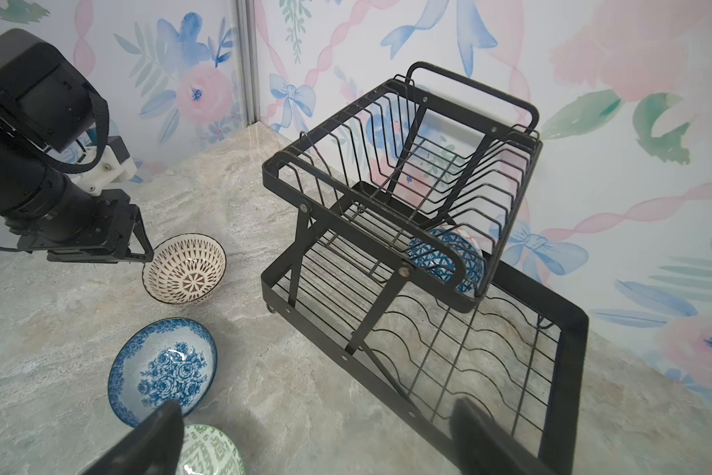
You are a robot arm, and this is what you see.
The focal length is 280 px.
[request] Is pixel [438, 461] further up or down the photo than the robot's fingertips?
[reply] down
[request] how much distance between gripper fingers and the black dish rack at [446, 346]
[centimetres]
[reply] 38.6 centimetres
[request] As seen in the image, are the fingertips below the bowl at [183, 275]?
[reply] yes
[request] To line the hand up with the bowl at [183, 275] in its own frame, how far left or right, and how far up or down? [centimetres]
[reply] 20.9 centimetres to the left / 14.5 centimetres down
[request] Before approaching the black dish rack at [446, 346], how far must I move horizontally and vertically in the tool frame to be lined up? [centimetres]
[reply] 19.6 centimetres to the right / 21.7 centimetres down
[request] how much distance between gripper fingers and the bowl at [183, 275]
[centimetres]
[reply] 41.7 centimetres
